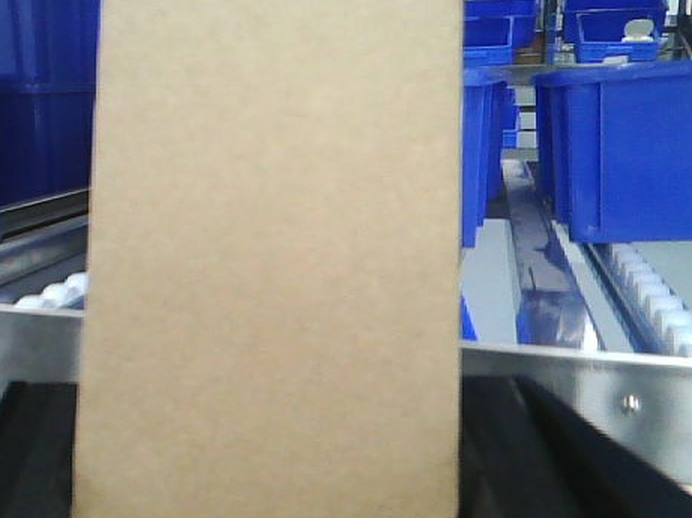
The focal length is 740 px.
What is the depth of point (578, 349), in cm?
43.4
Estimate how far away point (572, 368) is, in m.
0.418
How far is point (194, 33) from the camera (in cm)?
9.5
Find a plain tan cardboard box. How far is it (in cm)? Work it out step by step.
Location: (275, 189)
Endpoints: (90, 247), (458, 250)
Apparent span = √((458 − 90)² + (250 − 247)²) = 368 px
Real span ≈ 4.7 cm
Depth = focal length × real span / apparent span = 740 × 4.7 / 368 = 9.5 cm
